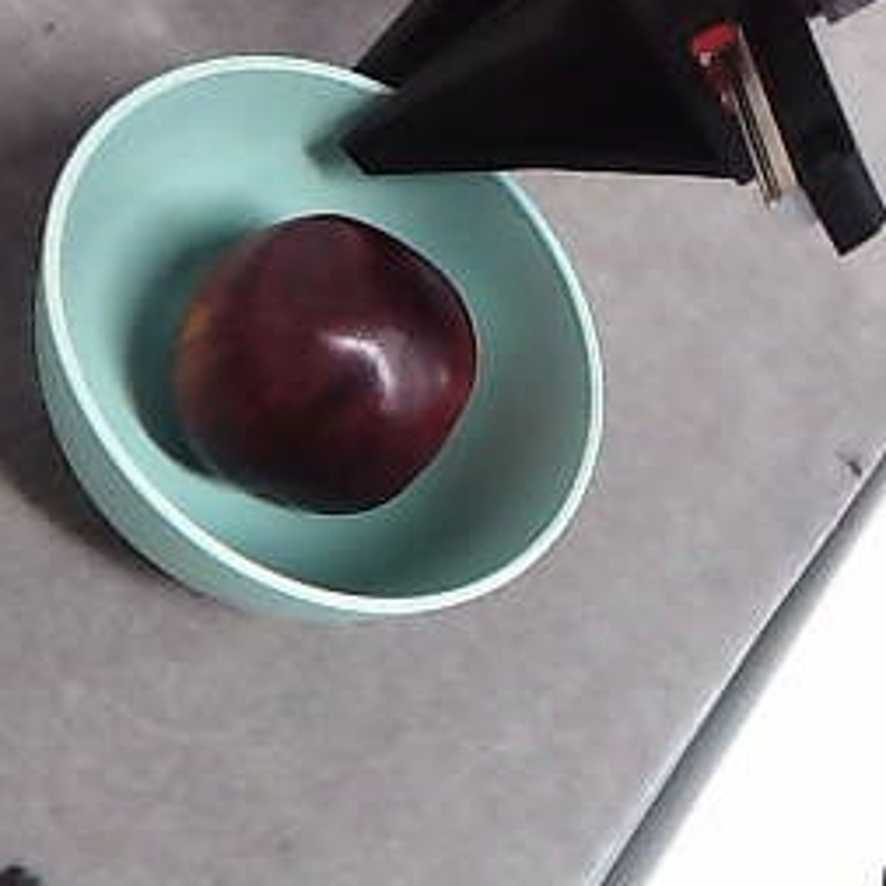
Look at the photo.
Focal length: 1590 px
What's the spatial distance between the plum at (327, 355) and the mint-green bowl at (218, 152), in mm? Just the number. 61
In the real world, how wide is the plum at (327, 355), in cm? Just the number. 5.9
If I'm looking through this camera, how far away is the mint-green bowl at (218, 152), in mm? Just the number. 339
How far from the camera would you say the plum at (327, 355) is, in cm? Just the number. 30.9
